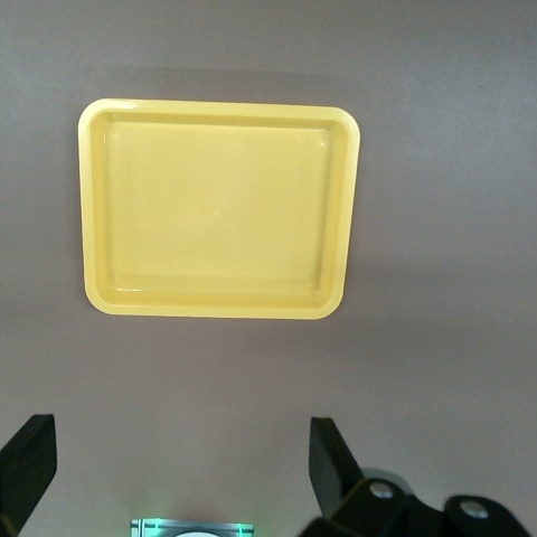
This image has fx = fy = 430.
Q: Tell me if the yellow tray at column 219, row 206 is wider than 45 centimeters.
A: No
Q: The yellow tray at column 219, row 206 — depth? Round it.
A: About 56 centimeters
